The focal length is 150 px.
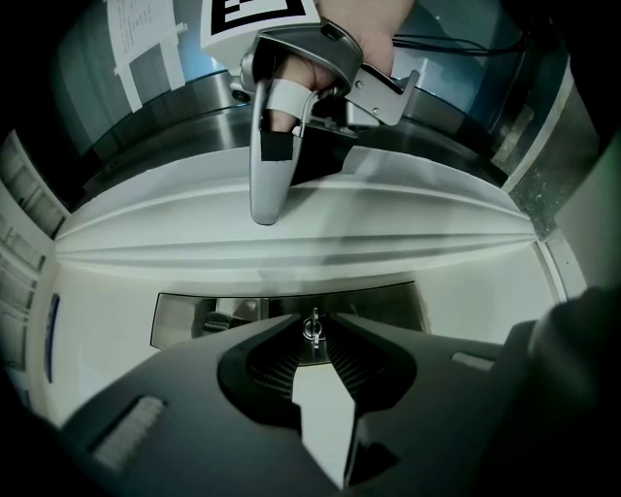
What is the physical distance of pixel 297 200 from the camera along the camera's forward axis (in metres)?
0.16

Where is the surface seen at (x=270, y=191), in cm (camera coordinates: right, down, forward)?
(-3.1, -4.0, 10.2)

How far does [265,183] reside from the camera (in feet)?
0.32

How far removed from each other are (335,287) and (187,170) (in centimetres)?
33.9

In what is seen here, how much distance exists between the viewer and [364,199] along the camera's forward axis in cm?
16.5

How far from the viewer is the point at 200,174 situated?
8.14 inches

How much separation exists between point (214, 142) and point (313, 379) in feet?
1.43

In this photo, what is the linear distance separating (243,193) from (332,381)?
0.728 ft

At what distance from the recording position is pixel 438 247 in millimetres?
158

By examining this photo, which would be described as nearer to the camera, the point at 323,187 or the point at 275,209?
the point at 275,209

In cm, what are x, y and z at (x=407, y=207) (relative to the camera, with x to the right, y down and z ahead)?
(12.2, -4.9, 16.5)

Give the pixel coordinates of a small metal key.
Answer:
[312, 330]

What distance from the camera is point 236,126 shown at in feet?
0.77

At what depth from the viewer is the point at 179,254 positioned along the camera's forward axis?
13.8cm

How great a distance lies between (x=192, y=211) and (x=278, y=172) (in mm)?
141

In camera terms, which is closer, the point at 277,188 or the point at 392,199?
the point at 277,188

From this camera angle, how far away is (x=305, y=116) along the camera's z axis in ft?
0.25

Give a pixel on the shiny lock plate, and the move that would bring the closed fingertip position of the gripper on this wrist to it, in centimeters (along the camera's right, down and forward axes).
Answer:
(194, 315), offset (-13.6, 2.4, 1.6)

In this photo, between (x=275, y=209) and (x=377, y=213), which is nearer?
(x=275, y=209)
